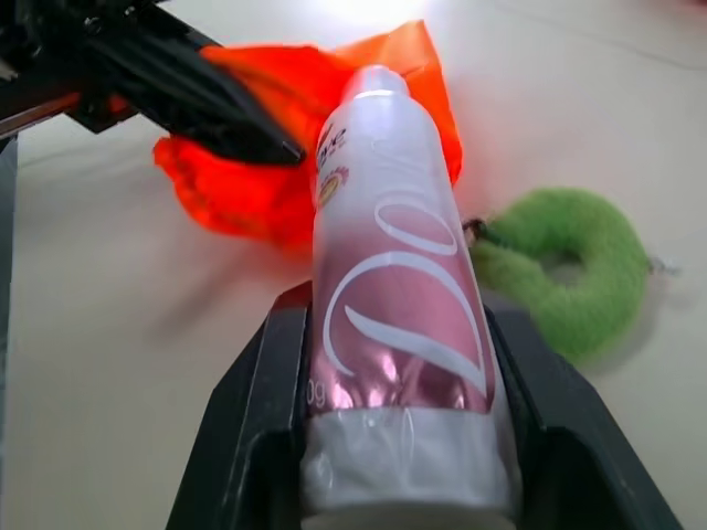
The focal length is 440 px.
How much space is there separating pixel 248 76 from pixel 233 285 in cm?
8.0

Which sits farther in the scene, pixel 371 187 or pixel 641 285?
pixel 641 285

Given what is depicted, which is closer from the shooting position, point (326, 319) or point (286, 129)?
point (326, 319)

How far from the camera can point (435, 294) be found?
0.212 ft

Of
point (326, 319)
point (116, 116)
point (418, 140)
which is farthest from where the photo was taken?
point (116, 116)

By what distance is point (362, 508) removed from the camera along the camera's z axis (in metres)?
0.052

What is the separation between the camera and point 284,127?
136mm

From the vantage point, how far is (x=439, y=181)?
0.317 feet

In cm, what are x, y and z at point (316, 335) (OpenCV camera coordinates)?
(-0.5, 1.1, 6.6)

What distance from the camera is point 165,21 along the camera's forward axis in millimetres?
136

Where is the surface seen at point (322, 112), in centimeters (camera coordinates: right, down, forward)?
(-0.8, -4.8, 13.9)

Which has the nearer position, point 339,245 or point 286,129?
point 339,245

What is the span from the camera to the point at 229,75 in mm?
132

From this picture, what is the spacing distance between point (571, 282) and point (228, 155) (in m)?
0.121

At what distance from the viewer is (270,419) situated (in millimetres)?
58

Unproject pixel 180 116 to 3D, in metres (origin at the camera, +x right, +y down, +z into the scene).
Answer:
(-0.052, -0.046, 0.136)

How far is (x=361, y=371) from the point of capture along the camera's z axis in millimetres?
59

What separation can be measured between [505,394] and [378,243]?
2.9 cm

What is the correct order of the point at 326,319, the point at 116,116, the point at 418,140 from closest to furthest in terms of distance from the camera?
1. the point at 326,319
2. the point at 418,140
3. the point at 116,116

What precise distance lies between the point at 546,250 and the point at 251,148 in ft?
0.357

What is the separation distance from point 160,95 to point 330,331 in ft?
0.346

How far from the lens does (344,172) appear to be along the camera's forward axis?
0.093 m
